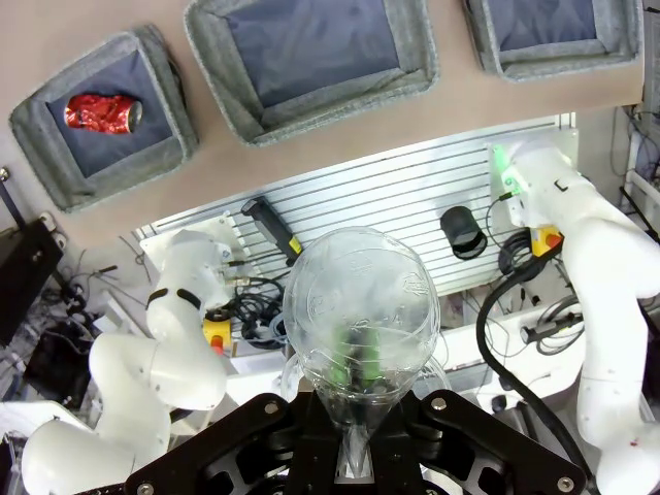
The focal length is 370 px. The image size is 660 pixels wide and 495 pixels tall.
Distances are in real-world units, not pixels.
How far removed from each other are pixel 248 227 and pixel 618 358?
75.8 cm

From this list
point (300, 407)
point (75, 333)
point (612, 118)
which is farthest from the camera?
point (75, 333)

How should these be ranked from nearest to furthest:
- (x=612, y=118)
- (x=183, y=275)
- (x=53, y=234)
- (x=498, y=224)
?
(x=183, y=275)
(x=498, y=224)
(x=612, y=118)
(x=53, y=234)

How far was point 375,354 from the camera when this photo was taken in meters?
0.10

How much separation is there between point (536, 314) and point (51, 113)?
1.21 metres

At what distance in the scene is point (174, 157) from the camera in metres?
0.54

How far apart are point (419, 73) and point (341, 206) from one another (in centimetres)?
38.4

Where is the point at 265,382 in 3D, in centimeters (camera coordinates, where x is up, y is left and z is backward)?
(-37.0, 19.7, -102.3)

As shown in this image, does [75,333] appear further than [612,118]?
Yes

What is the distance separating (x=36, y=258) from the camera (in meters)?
1.48

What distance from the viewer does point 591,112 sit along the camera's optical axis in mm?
1430

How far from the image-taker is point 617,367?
0.42m

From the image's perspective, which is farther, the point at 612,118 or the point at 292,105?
the point at 612,118

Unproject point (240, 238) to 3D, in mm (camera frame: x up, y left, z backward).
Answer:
(34, 212, -835)

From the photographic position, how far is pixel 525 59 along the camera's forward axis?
1.544ft

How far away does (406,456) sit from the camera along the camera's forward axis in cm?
8.1

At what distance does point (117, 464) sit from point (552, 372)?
51.63 inches

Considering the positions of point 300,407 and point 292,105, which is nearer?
point 300,407

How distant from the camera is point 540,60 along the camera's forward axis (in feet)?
1.50

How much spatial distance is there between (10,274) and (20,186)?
1.698 feet

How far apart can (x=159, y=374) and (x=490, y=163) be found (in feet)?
2.54

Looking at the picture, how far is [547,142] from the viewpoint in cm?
70.0

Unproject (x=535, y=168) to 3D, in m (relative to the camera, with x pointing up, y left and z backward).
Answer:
(0.175, -0.416, -0.680)
